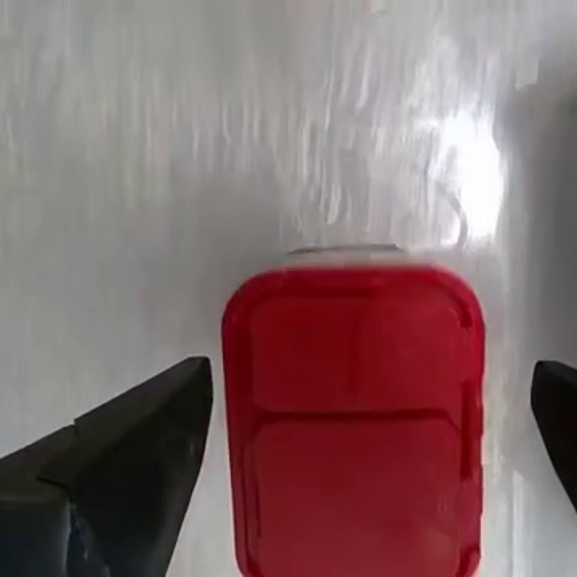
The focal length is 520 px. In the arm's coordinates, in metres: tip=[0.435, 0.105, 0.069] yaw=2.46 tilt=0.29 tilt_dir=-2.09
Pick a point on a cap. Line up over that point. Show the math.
Cap: pixel (351, 419)
Where the gripper would land: (374, 379)
Gap right in the picture ≈ -0.005 m
Gap up in the picture ≈ 0.001 m
Picture right, in the arm's axes = (cos(yaw), sin(yaw)) = (cos(2.46), sin(2.46)) = (-0.777, 0.630)
Picture up, in the arm's axes = (-sin(yaw), cos(yaw)) = (-0.630, -0.777)
Move = gap right × picture right + gap up × picture up = -0.005 × (-0.777, 0.630) + 0.001 × (-0.630, -0.777) = (0.003, -0.004) m
New position = tip + move = (0.435, 0.105) + (0.003, -0.004) = (0.438, 0.101) m
Length of the move = √(0.003² + (-0.004)²) = 0.005 m
Already lined up (within 0.02 m)? 0.005 < 0.02, so yes
